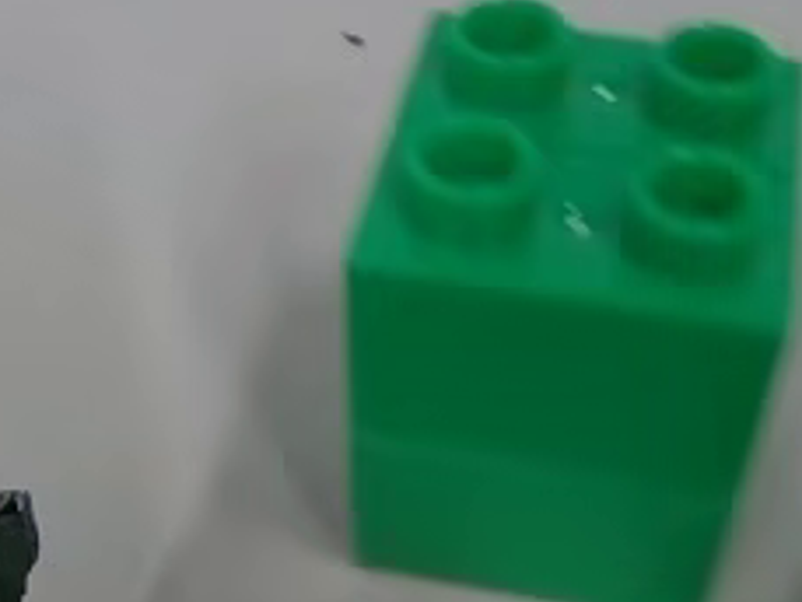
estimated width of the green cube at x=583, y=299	0.031 meters
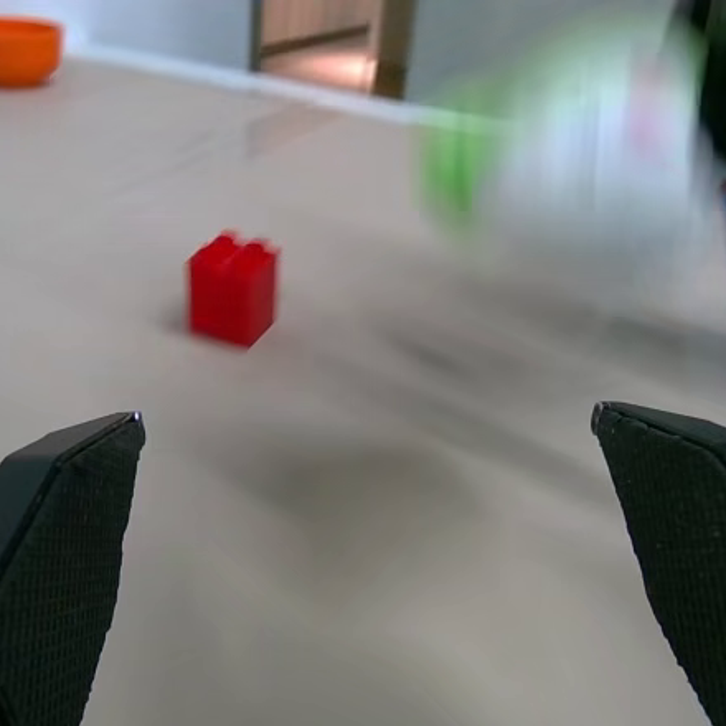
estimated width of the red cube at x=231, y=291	0.038 meters
